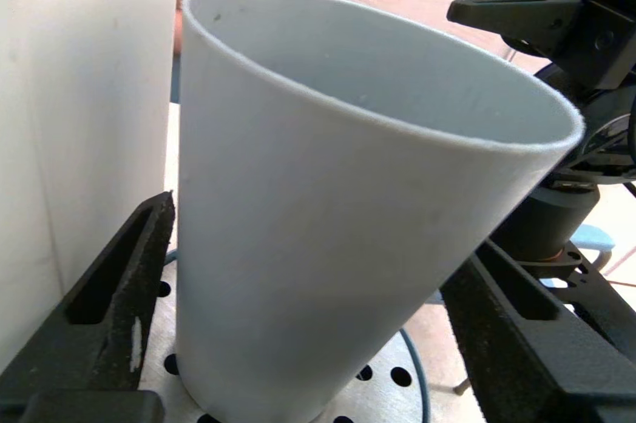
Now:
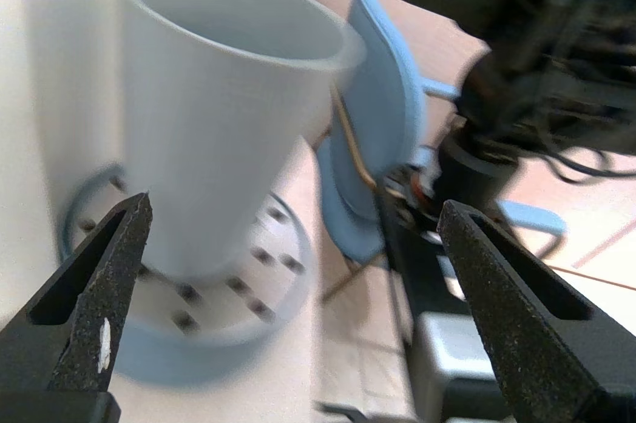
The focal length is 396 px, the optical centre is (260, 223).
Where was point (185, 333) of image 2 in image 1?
out of view
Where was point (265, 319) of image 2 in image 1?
out of view
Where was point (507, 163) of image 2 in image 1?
[584, 191]
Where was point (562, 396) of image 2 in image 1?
on the gripper
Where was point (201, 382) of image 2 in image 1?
out of view
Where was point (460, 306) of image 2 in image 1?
hidden
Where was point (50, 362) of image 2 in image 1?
on the gripper
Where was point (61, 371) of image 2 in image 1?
on the gripper
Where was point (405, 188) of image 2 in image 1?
hidden
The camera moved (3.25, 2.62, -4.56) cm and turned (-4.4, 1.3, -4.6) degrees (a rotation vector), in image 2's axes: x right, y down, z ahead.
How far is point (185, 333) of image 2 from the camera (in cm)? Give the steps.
Match in image 1: out of view, so can't triangulate
Estimated depth: about 16.3 cm
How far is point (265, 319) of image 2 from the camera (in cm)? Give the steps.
Match in image 1: out of view, so can't triangulate
Estimated depth: about 17.6 cm
